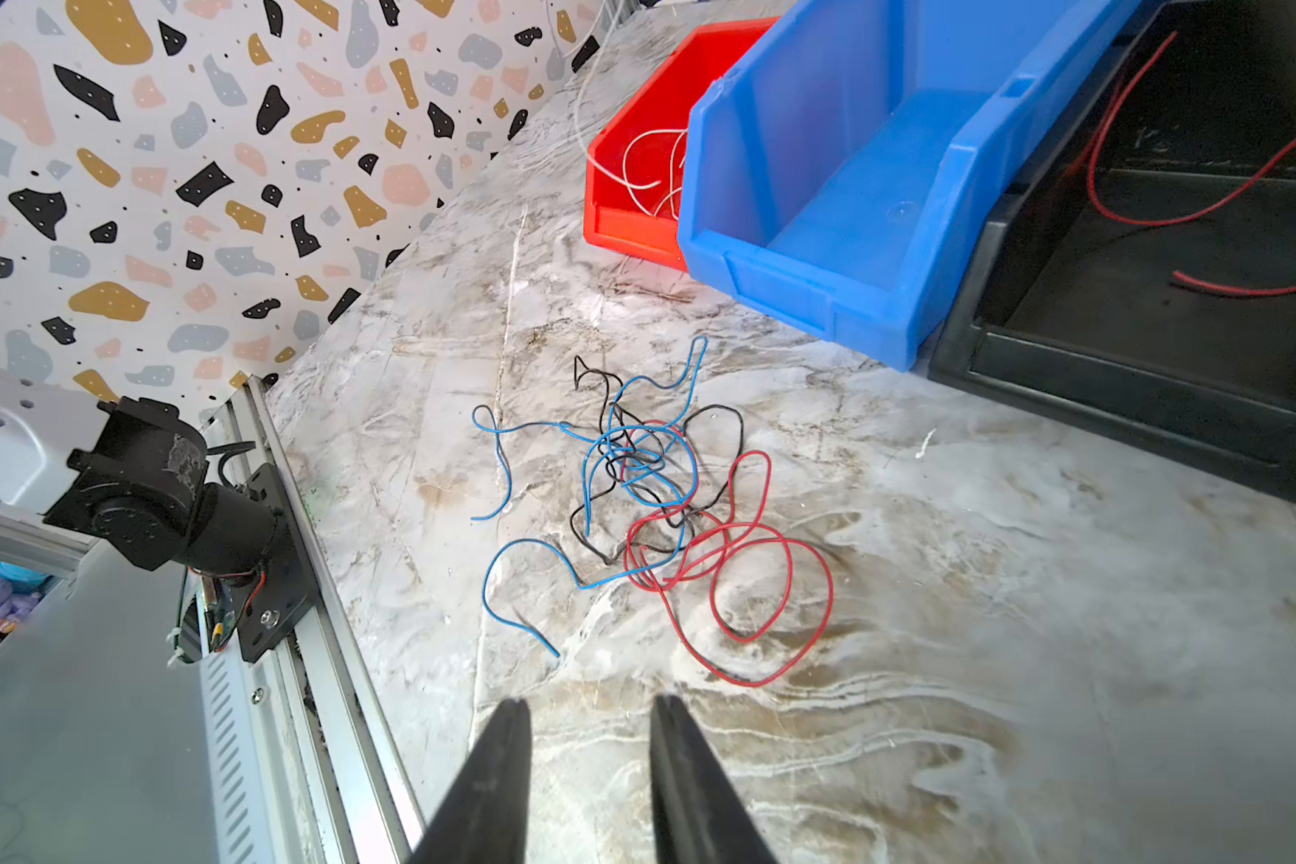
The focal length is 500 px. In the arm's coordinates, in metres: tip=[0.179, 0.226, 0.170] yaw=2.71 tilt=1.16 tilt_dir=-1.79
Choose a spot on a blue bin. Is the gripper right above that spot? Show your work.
Blue bin: pixel (864, 136)
Spot straight below the gripper: (759, 790)
Error right in the picture ≈ 0.152 m
Error up in the picture ≈ 0.366 m
Picture right, in the arm's axes = (cos(yaw), sin(yaw)) = (cos(2.71), sin(2.71)) = (-0.908, 0.418)
Picture up, in the arm's axes = (-sin(yaw), cos(yaw)) = (-0.418, -0.908)
Move = error right × picture right + error up × picture up = 0.152 × (-0.908, 0.418) + 0.366 × (-0.418, -0.908) = (-0.291, -0.269) m
New position = tip + move = (0.179, 0.226) + (-0.291, -0.269) = (-0.112, -0.043) m
Distance to move = √((-0.291)² + (-0.269)²) = 0.396 m
Lined up (within 0.02 m)? 0.396 ≥ 0.02, so no
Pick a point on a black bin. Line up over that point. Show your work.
Black bin: pixel (1085, 326)
Spot straight below the gripper: (759, 790)
Error right in the picture ≈ 0.189 m
Error up in the picture ≈ 0.168 m
Picture right, in the arm's axes = (cos(yaw), sin(yaw)) = (cos(2.71), sin(2.71)) = (-0.908, 0.418)
Picture up, in the arm's axes = (-sin(yaw), cos(yaw)) = (-0.418, -0.908)
Move = error right × picture right + error up × picture up = 0.189 × (-0.908, 0.418) + 0.168 × (-0.418, -0.908) = (-0.242, -0.074) m
New position = tip + move = (0.179, 0.226) + (-0.242, -0.074) = (-0.063, 0.152) m
Distance to move = √((-0.242)² + (-0.074)²) = 0.253 m
Already lined up (within 0.02 m)? 0.253 ≥ 0.02, so no
